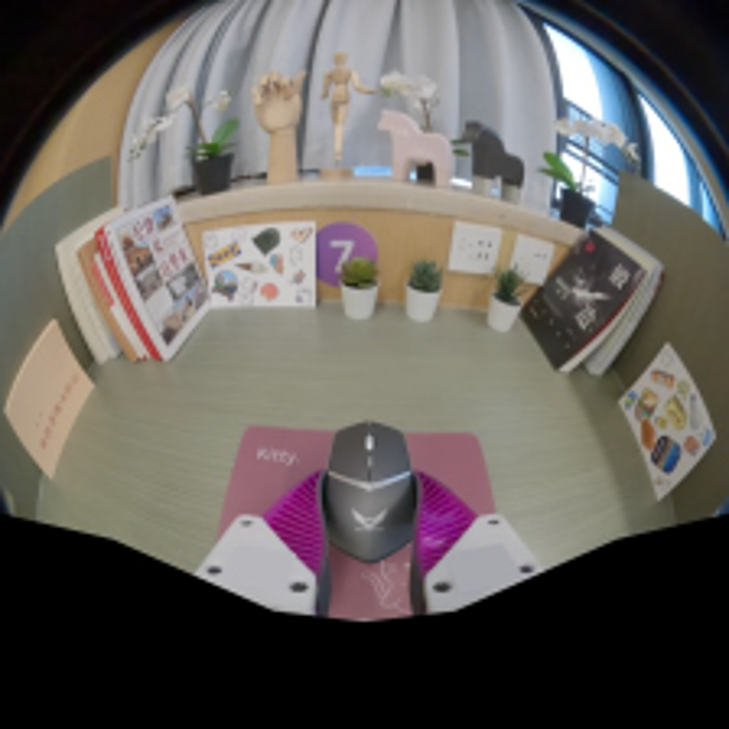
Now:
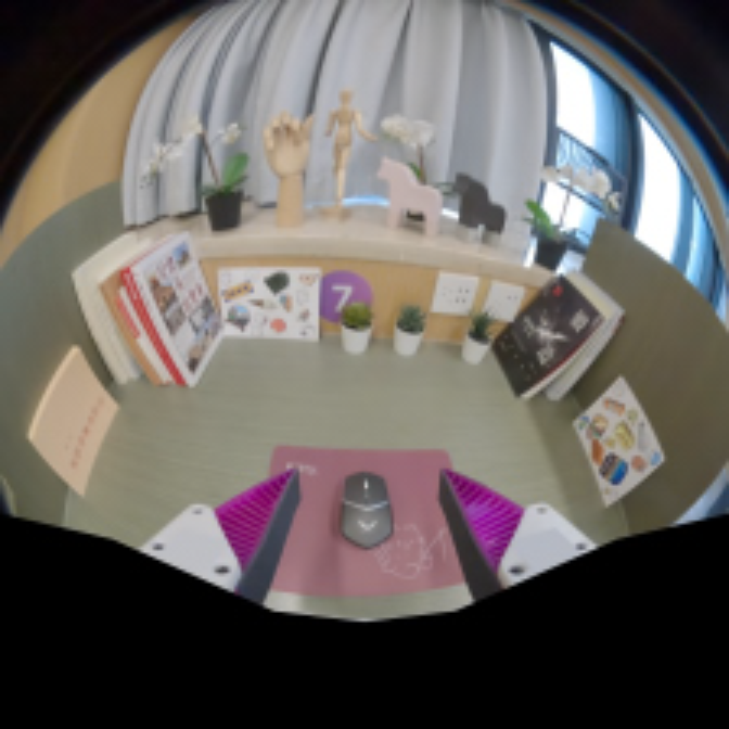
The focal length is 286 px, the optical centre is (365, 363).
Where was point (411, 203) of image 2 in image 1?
[417, 152]
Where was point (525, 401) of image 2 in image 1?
[565, 375]
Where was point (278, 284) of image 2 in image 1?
[268, 243]
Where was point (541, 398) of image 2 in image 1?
[582, 372]
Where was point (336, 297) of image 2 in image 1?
[336, 255]
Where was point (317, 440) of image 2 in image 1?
[302, 420]
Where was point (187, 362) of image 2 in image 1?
[161, 332]
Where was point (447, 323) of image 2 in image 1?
[468, 285]
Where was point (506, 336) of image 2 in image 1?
[536, 301]
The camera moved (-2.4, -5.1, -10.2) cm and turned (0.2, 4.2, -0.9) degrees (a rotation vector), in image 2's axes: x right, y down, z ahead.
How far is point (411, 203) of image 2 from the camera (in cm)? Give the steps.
Match in image 1: (417, 152)
Lens distortion: too large to triangulate
Depth ≈ 50.4 cm
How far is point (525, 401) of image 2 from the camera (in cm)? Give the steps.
Match in image 1: (565, 375)
Lens distortion: too large to triangulate
Depth ≈ 51.3 cm
